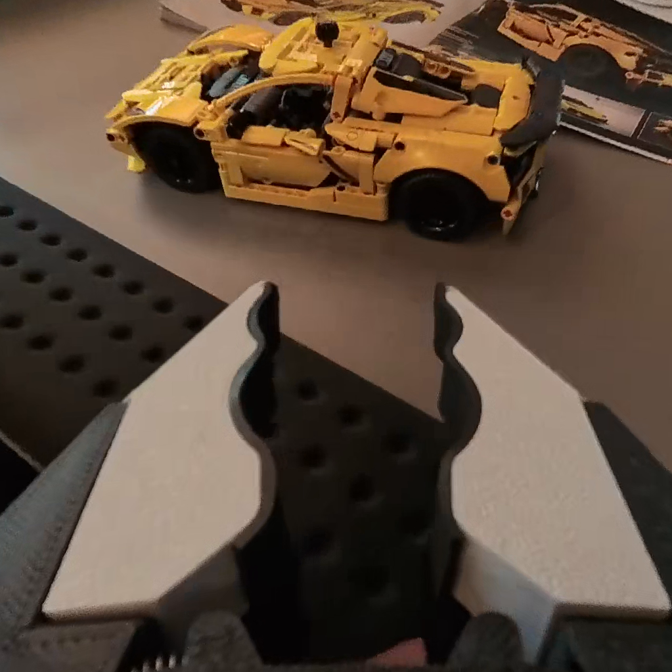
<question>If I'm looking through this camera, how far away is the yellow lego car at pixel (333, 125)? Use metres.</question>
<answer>approximately 0.286m</answer>
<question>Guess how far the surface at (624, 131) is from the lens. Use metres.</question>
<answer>approximately 0.358m</answer>
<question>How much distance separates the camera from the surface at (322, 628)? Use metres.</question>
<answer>approximately 0.156m</answer>
